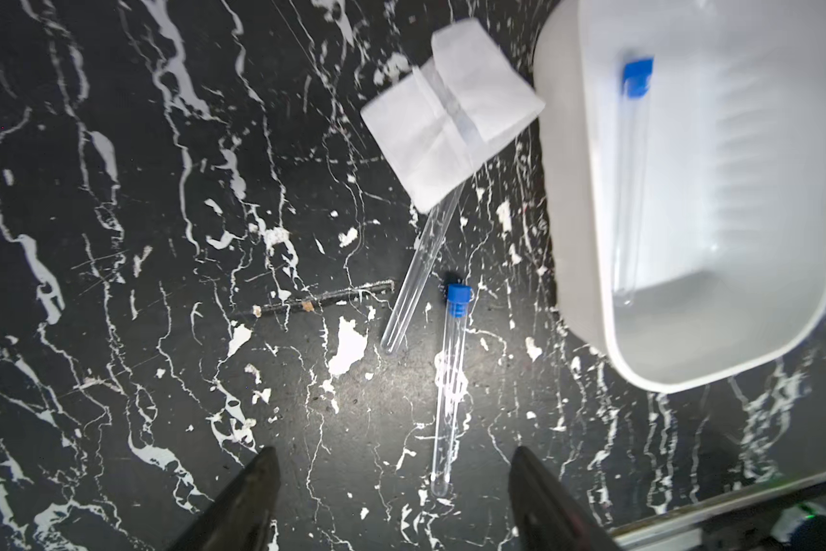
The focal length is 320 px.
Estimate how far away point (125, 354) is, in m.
0.211
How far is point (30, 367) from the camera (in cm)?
20.3
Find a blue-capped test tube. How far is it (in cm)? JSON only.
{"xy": [451, 378], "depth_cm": 24.8}
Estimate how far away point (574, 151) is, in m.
0.183
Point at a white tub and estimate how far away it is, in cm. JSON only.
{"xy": [755, 79], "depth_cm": 21.6}
